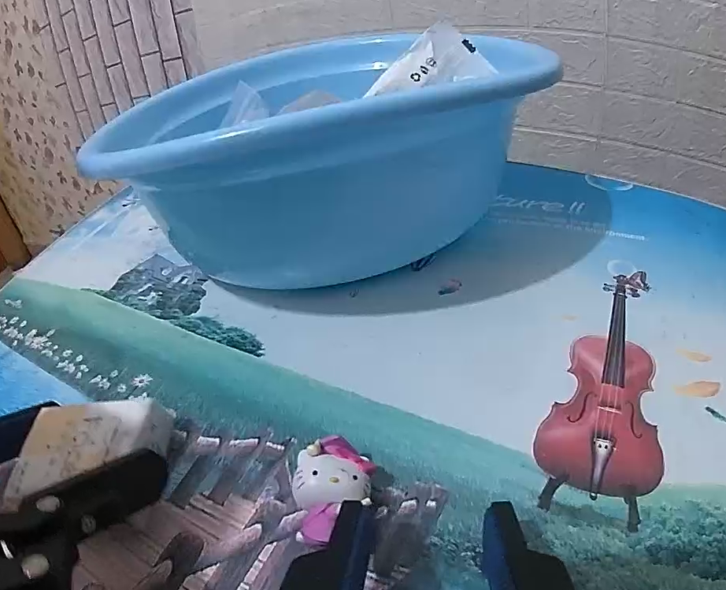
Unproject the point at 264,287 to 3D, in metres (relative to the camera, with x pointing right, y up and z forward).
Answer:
(-0.047, 0.004, 0.231)

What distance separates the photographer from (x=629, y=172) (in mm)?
598

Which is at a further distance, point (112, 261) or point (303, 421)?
point (112, 261)

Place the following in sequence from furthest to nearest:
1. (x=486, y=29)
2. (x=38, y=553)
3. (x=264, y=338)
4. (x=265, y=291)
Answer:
(x=486, y=29) > (x=265, y=291) > (x=264, y=338) > (x=38, y=553)

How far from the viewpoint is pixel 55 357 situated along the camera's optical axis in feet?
0.789

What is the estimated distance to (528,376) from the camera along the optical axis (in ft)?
0.565

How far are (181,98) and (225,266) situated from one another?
0.164 m

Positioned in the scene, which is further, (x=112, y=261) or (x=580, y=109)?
(x=580, y=109)

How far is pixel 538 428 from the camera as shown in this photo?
5.98 inches

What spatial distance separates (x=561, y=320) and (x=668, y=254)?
0.310 ft

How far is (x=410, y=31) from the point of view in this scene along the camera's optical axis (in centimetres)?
63.9

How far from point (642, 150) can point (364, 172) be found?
56.9cm

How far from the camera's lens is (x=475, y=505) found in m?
0.133

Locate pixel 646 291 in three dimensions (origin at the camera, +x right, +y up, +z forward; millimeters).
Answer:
(135, 7, 204)

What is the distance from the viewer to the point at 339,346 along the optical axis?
0.660 ft

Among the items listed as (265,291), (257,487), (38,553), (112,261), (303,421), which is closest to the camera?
(38,553)

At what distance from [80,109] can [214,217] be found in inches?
50.53

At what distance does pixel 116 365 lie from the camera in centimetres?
22.1

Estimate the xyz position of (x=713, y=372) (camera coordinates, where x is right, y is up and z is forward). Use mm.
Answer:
(142, -26, 158)

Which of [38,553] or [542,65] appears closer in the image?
[38,553]

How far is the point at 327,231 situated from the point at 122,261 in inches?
7.79

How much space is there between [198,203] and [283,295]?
69 millimetres

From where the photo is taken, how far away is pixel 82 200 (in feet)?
4.606
